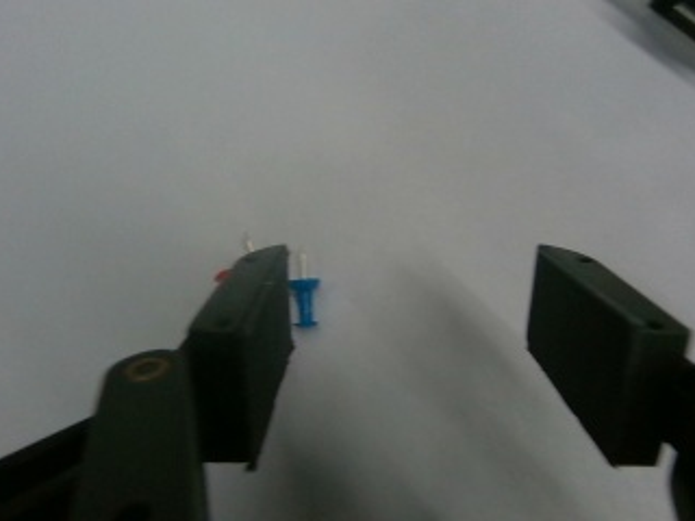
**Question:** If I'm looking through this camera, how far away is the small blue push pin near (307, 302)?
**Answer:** Approximately 5.2 inches.

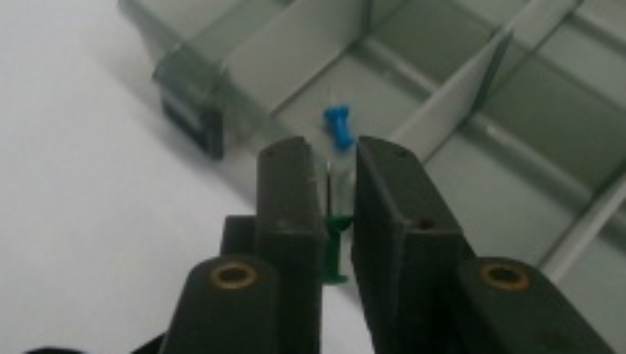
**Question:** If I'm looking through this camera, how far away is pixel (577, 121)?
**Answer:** Approximately 6.4 inches.

